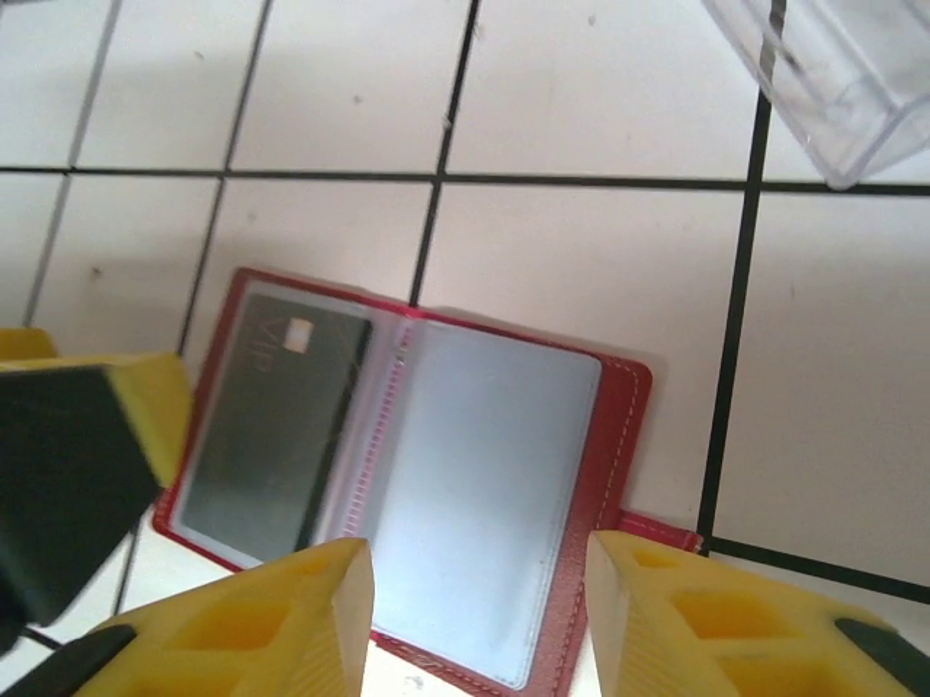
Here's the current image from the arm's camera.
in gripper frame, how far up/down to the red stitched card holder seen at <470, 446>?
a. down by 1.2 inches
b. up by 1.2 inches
a

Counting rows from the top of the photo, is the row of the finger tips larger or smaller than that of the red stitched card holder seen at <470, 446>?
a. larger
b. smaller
a

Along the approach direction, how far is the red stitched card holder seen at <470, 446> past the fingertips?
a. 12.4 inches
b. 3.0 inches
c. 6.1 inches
b

